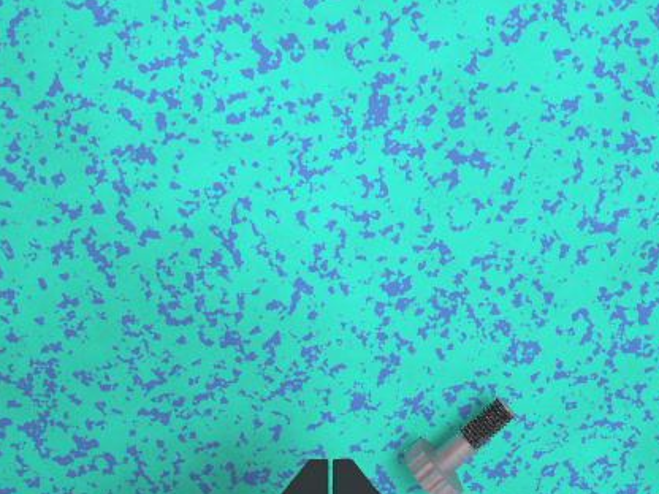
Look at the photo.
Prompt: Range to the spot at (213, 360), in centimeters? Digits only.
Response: 15.7

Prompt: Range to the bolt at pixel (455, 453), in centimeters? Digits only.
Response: 15.3

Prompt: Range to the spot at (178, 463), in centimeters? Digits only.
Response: 16.4

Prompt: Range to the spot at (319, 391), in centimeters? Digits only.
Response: 16.1

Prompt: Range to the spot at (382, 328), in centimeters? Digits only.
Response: 15.7

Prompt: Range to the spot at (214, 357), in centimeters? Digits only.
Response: 15.6

